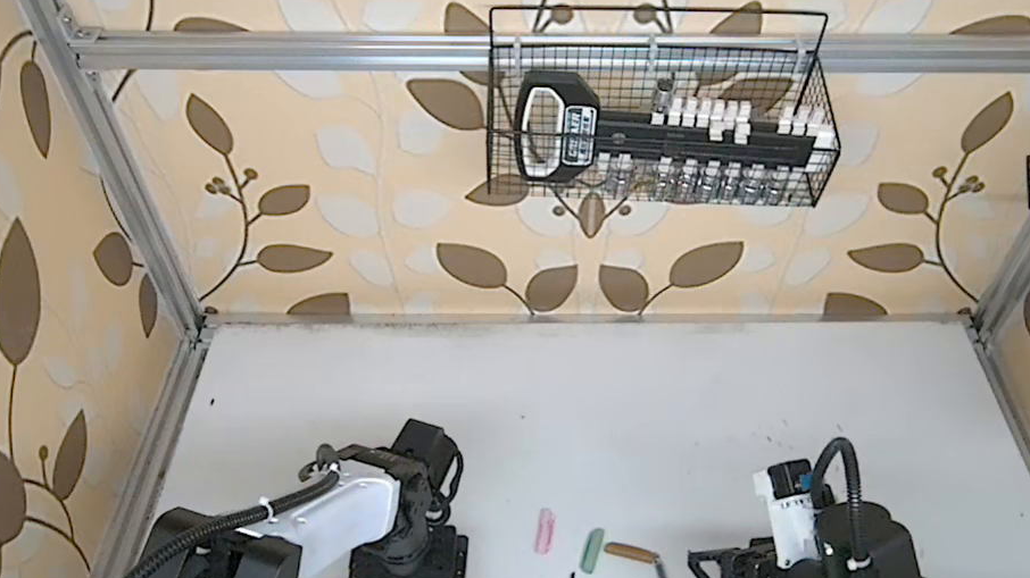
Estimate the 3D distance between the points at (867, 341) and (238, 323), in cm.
92.7
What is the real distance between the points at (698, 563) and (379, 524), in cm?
31.8
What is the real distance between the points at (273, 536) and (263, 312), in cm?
80.8
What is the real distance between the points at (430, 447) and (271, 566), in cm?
30.7
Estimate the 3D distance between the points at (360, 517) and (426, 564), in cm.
21.8
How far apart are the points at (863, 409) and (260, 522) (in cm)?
82.0
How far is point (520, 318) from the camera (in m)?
1.26
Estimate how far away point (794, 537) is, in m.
0.73
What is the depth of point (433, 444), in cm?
80.2
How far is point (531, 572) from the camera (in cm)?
98.4
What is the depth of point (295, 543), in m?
0.54
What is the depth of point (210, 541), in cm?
53.1
